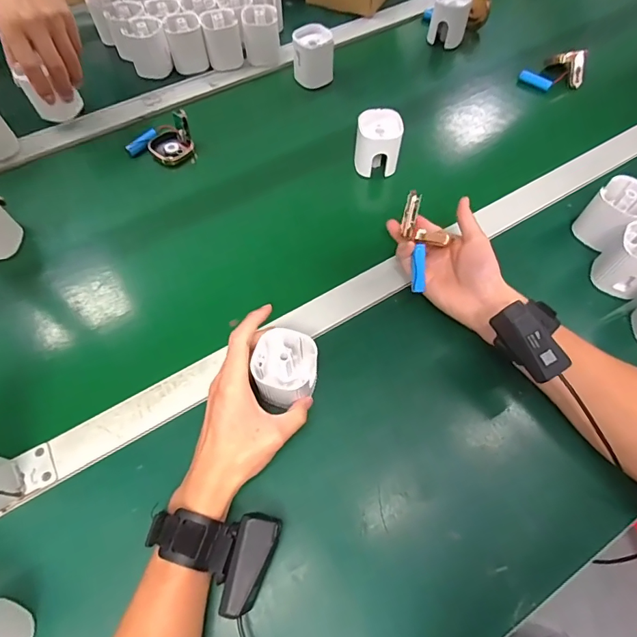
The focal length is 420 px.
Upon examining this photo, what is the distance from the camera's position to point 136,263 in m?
0.61

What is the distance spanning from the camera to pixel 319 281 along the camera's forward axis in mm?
694

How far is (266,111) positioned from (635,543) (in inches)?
50.91

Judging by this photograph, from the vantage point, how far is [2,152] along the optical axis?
1.889ft

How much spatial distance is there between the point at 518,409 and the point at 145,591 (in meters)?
0.36

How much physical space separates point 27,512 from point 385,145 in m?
0.54

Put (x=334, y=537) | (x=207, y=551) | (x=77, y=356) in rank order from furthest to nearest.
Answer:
1. (x=77, y=356)
2. (x=334, y=537)
3. (x=207, y=551)

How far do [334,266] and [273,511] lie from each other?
0.42 metres

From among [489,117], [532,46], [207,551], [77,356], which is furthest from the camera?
[532,46]

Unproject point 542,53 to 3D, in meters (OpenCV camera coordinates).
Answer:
(0.798, -0.944, 1.496)

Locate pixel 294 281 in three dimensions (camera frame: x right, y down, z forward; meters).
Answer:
(-0.039, -0.062, 0.697)

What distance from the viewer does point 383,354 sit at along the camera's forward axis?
44.3cm

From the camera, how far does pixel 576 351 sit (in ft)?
1.25

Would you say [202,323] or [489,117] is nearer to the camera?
[202,323]

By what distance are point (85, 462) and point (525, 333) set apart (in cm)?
41.2

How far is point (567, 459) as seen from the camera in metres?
0.39

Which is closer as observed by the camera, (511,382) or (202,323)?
(511,382)

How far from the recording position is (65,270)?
1.796ft

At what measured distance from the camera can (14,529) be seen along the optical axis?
35.7 centimetres

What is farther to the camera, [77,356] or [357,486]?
[77,356]

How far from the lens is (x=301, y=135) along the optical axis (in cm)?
67.6

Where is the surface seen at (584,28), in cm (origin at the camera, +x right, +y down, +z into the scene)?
(86.8, -94.8, 137.2)

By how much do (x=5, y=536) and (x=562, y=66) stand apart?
94.8 centimetres
